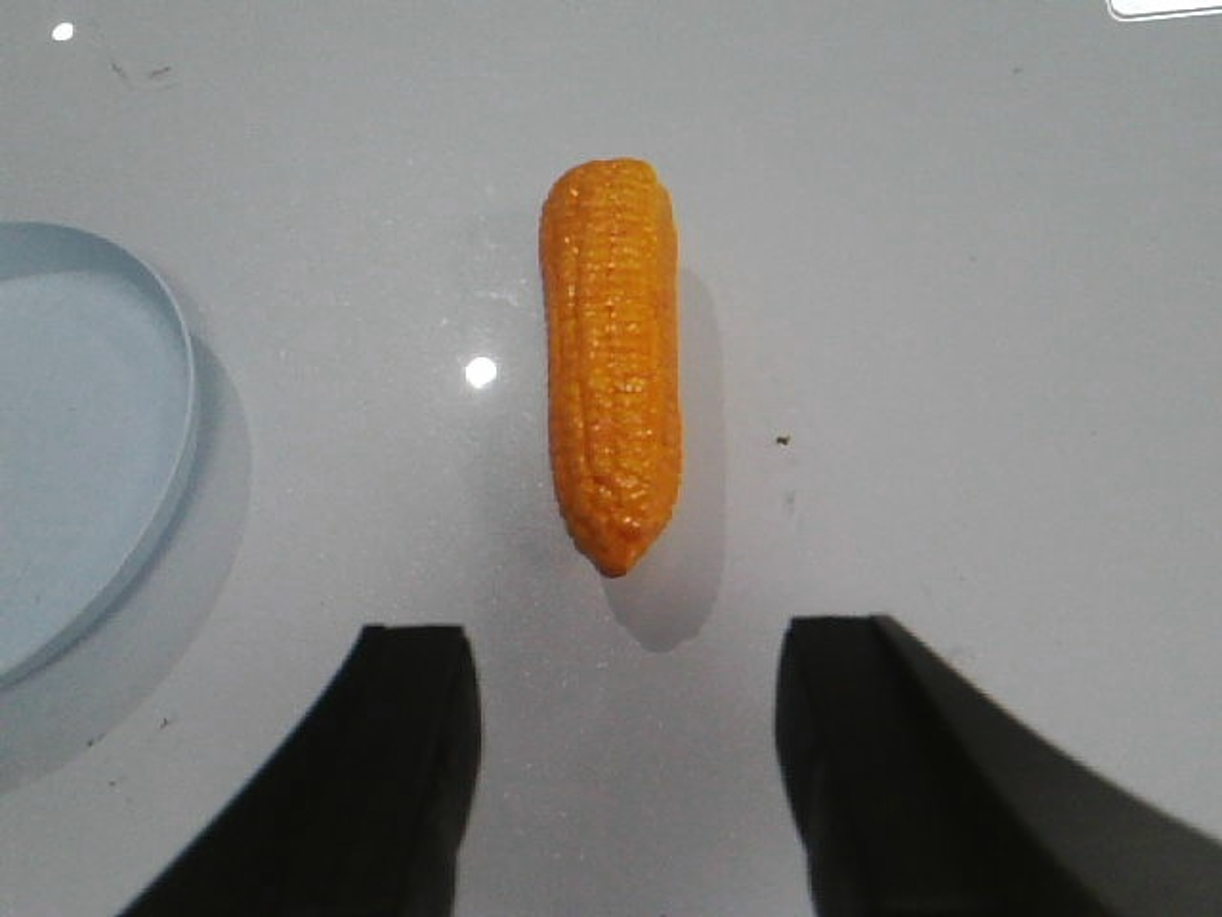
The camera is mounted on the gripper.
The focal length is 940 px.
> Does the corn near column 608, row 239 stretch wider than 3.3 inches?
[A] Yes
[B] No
B
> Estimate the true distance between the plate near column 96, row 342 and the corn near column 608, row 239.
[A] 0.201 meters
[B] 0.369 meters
A
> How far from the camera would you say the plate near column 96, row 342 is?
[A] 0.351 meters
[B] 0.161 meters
A
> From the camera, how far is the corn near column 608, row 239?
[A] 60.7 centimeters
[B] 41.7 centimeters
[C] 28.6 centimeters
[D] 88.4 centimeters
C
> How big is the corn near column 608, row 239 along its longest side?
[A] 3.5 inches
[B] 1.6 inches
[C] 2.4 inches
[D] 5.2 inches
D
